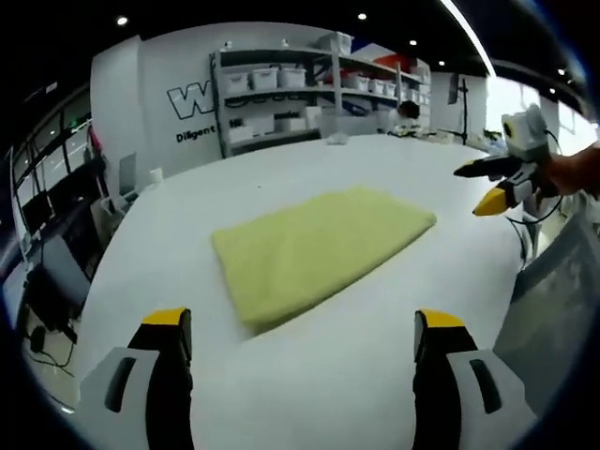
What's the distance between the white table near [281, 375] and the spot at pixel [415, 308]? No need to be exact.
16 cm.
Give me the difference in range between the spot at pixel [279, 351] and the white table near [281, 375], the first being farther. No need to be exact.
2 cm.
Okay, the spot at pixel [376, 241] versus the spot at pixel [216, 80]: which one's closer to the camera?
The spot at pixel [376, 241].
